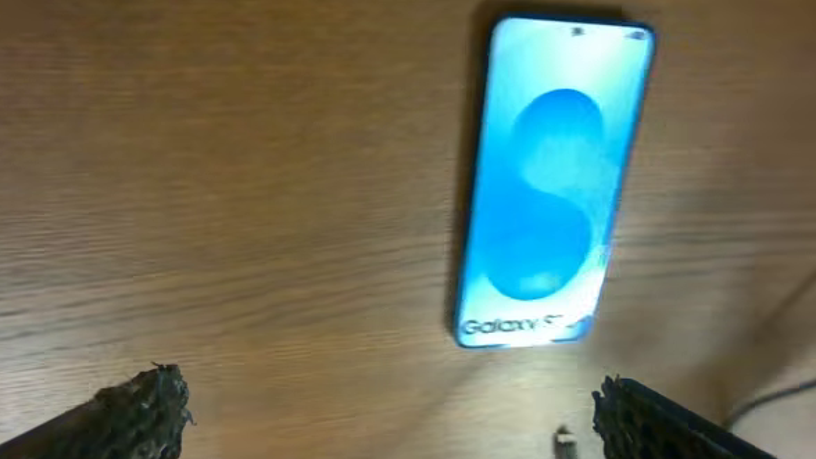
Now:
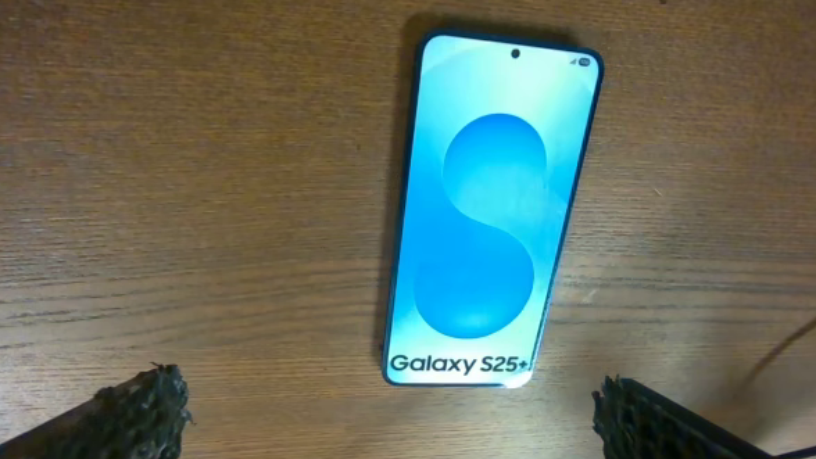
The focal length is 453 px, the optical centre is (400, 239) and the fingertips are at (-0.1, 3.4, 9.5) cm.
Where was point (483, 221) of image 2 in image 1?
[547, 191]
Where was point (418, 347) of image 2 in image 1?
[488, 311]
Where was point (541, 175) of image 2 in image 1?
[598, 145]
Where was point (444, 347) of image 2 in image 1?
[511, 309]
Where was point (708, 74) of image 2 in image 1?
[748, 39]
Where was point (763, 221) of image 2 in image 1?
[789, 175]
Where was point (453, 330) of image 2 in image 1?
[518, 293]
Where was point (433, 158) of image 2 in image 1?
[502, 135]
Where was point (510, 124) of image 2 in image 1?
[571, 98]
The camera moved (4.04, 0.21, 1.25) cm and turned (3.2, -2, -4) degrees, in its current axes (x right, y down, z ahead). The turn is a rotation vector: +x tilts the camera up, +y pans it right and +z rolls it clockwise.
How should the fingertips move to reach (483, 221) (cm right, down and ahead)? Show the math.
Match in image 1: (547, 191)
Lens distortion: small
Corrected for the turn = (547, 191) rotated by (-3.2, 2, 4) degrees = (566, 227)
Shift in x = 566 − 483 = 83 px
Pixels from centre = 566 − 400 = 166 px
Depth = (focal length × move right − pixels from centre × move ahead) / shift = (453 × 4.04 − 166 × 1.25) / 83 = (1830.12 − 207.5) / 83 = 1622.62 / 83 = 19.5 cm
Right of the camera = (x − centre x) × depth / focal length = (483 − 400) × 19.5 / 453 = 3.6 cm
Down from the camera = (y − centre y) × depth / focal length = (221 − 239) × 19.5 / 453 = -0.8 cm
From the fingertips = (right, down, depth) − fingertips = (3.6, -0.8, 19.5) − (-0.1, 3.4, 9.5) = (3.7, -4.2, 10.0) cm
Would the fingertips close on that exact spot? no
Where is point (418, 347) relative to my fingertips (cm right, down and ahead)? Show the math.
Match in image 1: (488, 311)
Lens distortion: small
Corrected for the turn = (488, 311) rotated by (-3.2, 2, 4) degrees = (499, 344)
Shift in x = 499 − 418 = 81 px
Pixels from centre = 499 − 400 = 99 px
Depth = (focal length × move right − pixels from centre × move ahead) / shift = (453 × 4.04 − 99 × 1.25) / 81 = (1830.12 − 123.75) / 81 = 1706.37 / 81 = 21.1 cm
Right of the camera = (x − centre x) × depth / focal length = (418 − 400) × 21.1 / 453 = 0.8 cm
Down from the camera = (y − centre y) × depth / focal length = (347 − 239) × 21.1 / 453 = 5.0 cm
From the fingertips = (right, down, depth) − fingertips = (0.8, 5.0, 21.1) − (-0.1, 3.4, 9.5) = (0.9, 1.6, 11.6) cm
Would the fingertips close on that exact spot? no
